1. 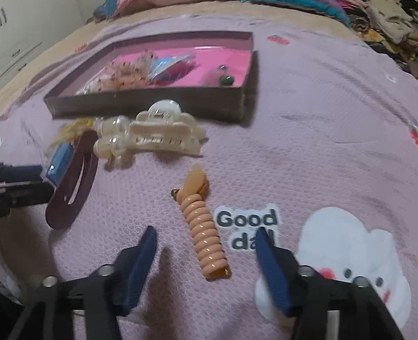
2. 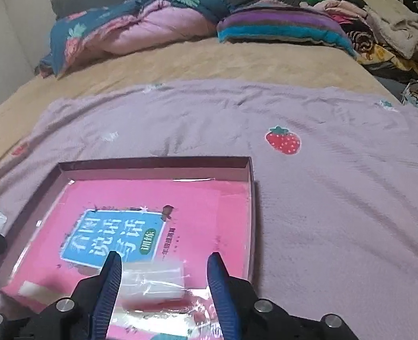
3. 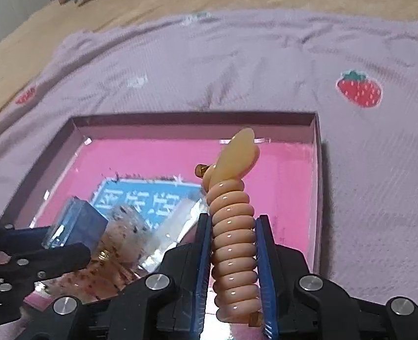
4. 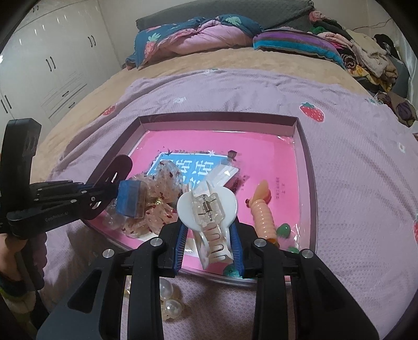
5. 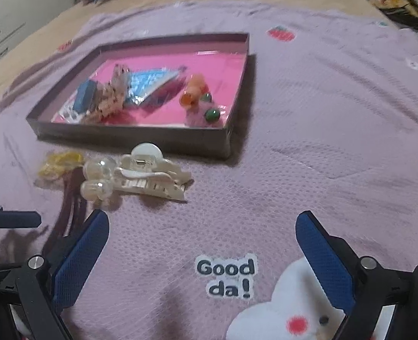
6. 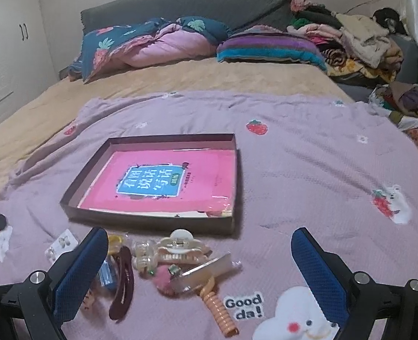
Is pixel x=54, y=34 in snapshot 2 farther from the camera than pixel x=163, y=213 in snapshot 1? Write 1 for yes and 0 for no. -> 1
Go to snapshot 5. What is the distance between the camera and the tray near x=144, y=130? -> approx. 215 mm
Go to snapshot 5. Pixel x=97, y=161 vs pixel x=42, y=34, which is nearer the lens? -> pixel x=97, y=161
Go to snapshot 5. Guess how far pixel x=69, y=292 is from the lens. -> approx. 68 mm
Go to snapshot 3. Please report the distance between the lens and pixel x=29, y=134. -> approx. 407 mm
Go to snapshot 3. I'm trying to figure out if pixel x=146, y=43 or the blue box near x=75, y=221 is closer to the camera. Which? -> the blue box near x=75, y=221
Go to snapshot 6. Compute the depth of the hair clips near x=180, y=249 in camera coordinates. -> approx. 272 mm
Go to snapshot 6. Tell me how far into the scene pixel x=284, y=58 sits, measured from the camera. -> approx. 1085 mm
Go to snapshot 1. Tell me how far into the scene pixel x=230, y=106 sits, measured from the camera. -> approx. 189 mm
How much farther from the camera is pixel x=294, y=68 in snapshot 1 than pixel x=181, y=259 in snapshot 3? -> 176 mm
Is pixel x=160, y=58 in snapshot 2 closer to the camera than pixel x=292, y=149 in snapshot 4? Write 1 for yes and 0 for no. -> 0
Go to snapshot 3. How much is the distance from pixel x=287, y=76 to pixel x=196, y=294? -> approx. 340 mm
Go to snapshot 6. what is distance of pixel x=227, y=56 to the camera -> approx. 1146 mm
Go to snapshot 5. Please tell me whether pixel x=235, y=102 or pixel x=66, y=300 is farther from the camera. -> pixel x=235, y=102
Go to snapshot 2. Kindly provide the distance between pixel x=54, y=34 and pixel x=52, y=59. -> approx. 155 mm
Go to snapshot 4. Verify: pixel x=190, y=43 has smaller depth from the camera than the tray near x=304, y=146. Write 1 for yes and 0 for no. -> 0
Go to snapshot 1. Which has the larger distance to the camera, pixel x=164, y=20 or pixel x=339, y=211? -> pixel x=164, y=20
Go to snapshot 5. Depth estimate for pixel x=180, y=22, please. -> approx. 464 mm
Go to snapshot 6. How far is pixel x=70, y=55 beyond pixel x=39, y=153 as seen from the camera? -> approx. 1624 mm
